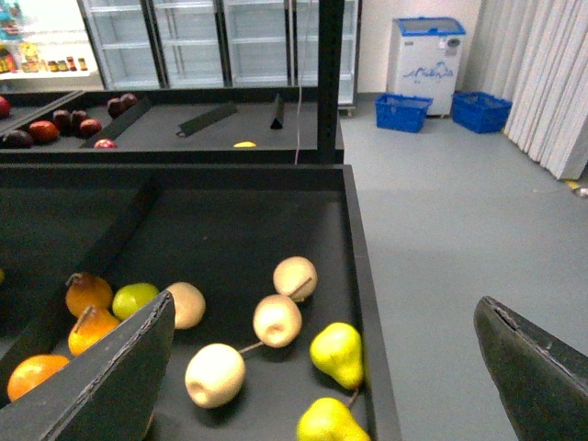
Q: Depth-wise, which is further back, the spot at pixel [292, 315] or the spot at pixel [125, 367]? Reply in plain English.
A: Of the spot at pixel [292, 315] and the spot at pixel [125, 367], the one with the larger depth is the spot at pixel [292, 315].
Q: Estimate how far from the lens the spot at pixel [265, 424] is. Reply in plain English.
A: The spot at pixel [265, 424] is at a depth of 0.477 m.
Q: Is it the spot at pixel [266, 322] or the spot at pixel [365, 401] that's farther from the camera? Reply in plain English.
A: Measured from the camera, the farther of the spot at pixel [266, 322] and the spot at pixel [365, 401] is the spot at pixel [266, 322].
